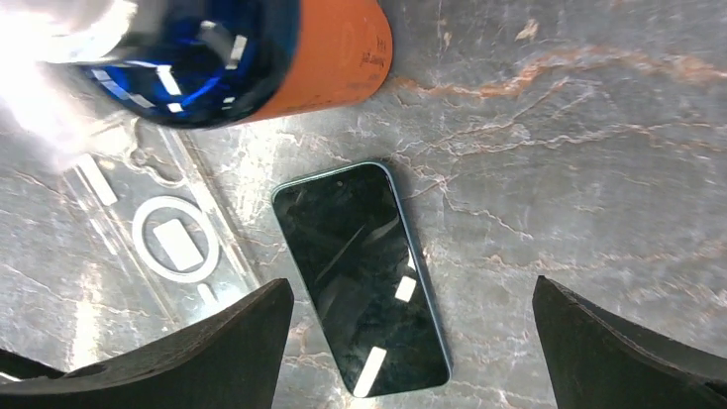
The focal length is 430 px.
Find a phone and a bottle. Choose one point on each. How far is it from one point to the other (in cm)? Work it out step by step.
Phone: pixel (362, 278), depth ~ 24.7 cm
Bottle: pixel (327, 49), depth ~ 11.5 cm
Difference in the image plane ~ 7.5 cm
Depth difference = 24.7 - 11.5 = 13.2 cm
Distance = sqrt(difference in the image plane**2 + depth difference**2) = sqrt(7.5**2 + 13.2**2) = 15.2 cm
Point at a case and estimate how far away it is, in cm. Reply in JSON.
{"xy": [168, 238], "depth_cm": 26.0}
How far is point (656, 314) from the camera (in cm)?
24.1
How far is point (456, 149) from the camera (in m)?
0.22
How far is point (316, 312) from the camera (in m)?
0.26
